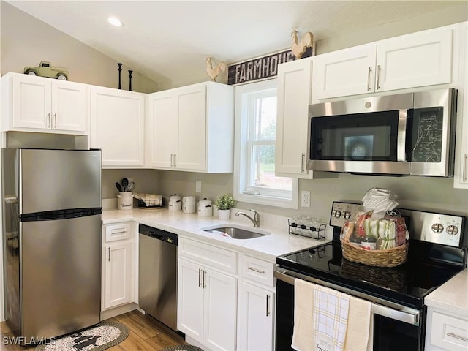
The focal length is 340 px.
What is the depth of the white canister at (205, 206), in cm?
331.4
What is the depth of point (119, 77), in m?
3.643
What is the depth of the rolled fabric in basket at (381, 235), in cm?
185.4
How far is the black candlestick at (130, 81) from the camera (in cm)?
377.3
